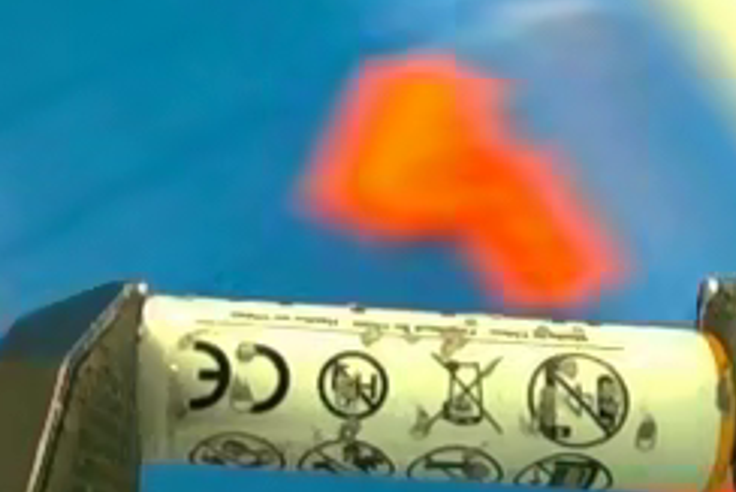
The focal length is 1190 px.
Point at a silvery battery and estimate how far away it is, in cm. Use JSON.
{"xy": [429, 396], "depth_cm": 9.5}
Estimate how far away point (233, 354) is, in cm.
9.6
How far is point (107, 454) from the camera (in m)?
0.08
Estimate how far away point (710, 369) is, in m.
0.10
